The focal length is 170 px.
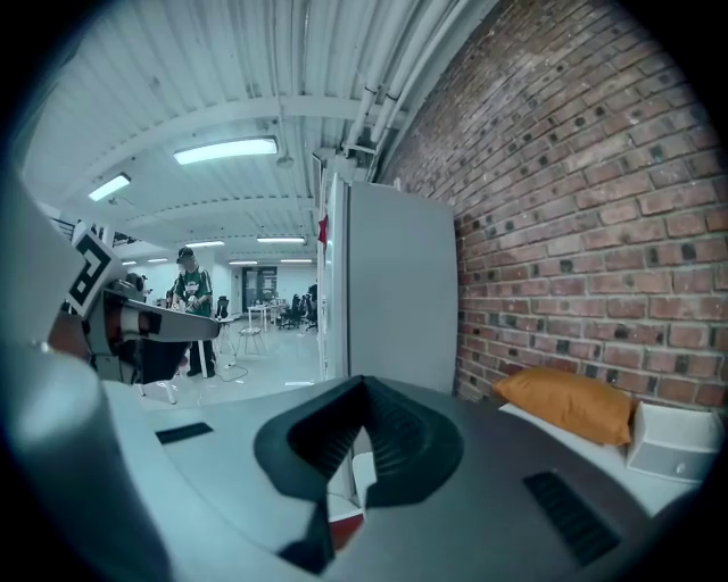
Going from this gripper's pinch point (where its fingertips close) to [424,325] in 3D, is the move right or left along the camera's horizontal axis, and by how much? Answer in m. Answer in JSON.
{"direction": "right", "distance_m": 0.226}

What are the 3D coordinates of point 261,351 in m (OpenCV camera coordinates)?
(-1.971, 1.099, 2.721)

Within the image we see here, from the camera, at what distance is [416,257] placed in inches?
25.33

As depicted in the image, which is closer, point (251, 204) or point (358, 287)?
point (358, 287)

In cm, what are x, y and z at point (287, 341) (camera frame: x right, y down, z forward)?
(-180.0, 109.9, 346.5)

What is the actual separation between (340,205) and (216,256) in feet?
16.371

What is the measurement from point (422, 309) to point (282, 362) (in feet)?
8.461

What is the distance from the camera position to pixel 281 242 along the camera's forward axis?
3693 millimetres

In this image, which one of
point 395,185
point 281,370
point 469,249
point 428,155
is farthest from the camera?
point 281,370

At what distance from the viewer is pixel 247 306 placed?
371.1 centimetres

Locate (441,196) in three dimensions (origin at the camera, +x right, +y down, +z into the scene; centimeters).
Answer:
(41.7, -54.9, 86.4)

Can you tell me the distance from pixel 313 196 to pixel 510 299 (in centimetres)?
318.8

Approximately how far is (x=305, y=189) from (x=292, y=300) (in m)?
2.487

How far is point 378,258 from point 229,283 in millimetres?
4806

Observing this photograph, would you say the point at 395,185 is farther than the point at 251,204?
No

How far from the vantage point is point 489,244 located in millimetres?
599

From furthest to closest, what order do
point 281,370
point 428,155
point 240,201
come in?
1. point 240,201
2. point 281,370
3. point 428,155

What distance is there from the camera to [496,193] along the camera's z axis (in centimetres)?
53.3

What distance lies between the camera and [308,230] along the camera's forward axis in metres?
3.767

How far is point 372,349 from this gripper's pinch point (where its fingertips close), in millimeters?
499

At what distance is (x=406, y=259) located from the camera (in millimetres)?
629

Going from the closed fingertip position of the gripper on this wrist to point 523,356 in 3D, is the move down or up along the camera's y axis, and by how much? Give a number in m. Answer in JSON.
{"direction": "down", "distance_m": 0.169}

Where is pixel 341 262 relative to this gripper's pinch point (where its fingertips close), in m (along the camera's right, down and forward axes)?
(-0.083, -0.150, 0.443)

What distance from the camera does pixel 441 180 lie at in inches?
33.27

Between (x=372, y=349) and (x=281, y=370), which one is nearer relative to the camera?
(x=372, y=349)

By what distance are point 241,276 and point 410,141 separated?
4.594m

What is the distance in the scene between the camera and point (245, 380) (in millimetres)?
1711
